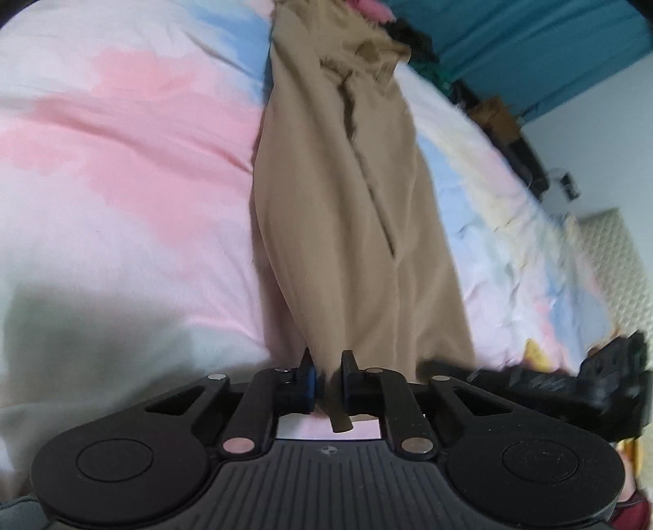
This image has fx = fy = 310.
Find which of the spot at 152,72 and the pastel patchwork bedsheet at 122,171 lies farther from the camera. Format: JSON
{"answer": "spot at 152,72"}
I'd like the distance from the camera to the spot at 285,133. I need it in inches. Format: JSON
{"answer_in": 7.8}
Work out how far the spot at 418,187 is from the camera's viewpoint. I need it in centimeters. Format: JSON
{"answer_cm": 30.9}
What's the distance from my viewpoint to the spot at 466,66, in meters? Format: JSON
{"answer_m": 1.379}
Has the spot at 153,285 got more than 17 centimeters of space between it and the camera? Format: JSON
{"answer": false}
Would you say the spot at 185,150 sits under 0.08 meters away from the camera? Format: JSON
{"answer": false}
